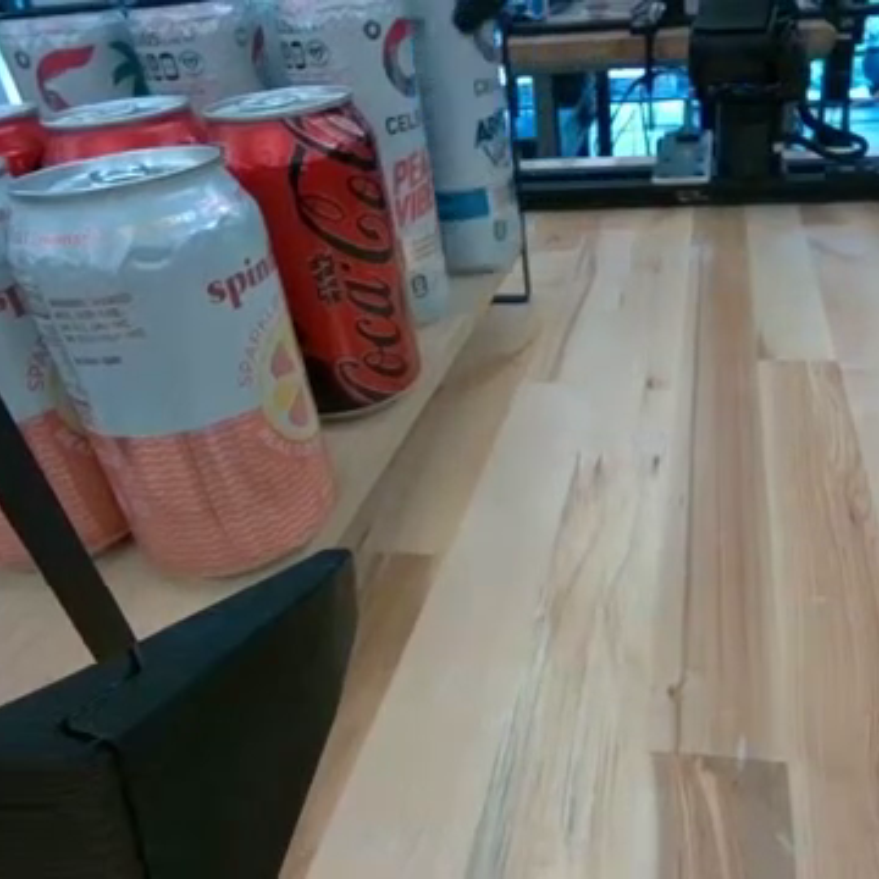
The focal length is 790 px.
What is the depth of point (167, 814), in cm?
6.4
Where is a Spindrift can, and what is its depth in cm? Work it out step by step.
Pixel: (142, 257)
Endpoints: (74, 398), (287, 313)
Span in pixels = √((287 − 74)² + (398 − 313)²) = 229 px
Real span ≈ 6.5 cm
Distance = focal length × real span ÷ span in pixels = 790 × 6.5 ÷ 229 = 22.4 cm
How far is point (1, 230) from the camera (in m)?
0.219
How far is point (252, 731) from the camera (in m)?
0.078
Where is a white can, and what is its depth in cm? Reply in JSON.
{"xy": [343, 40], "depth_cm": 35.3}
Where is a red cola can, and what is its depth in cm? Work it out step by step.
Pixel: (130, 123)
Endpoints: (48, 137), (193, 115)
Span in pixels = √((193 − 48)² + (137 − 115)²) = 147 px
Real span ≈ 5.2 cm
Distance = focal length × real span ÷ span in pixels = 790 × 5.2 ÷ 147 = 27.9 cm
